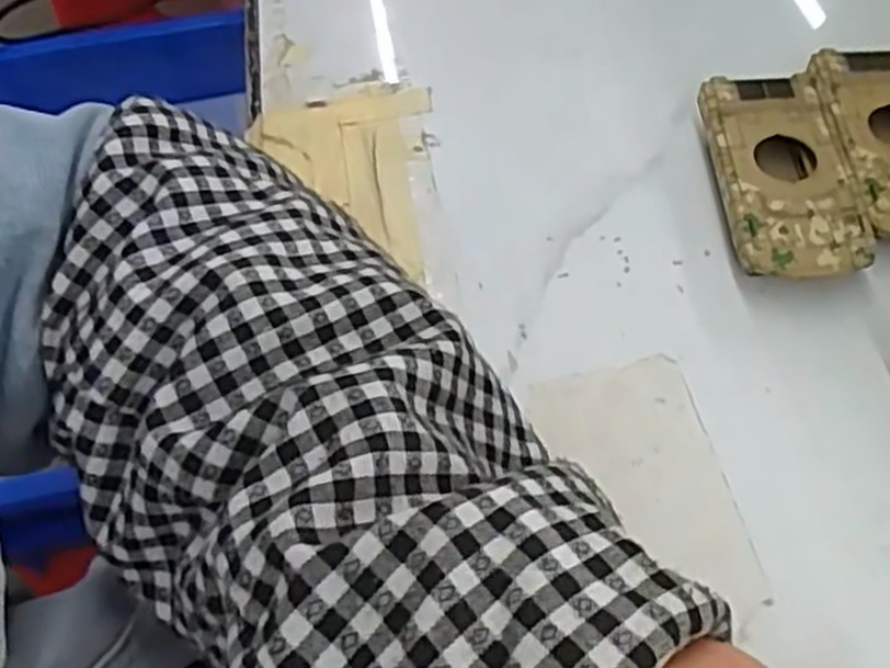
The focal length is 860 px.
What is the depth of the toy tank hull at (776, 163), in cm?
34.5
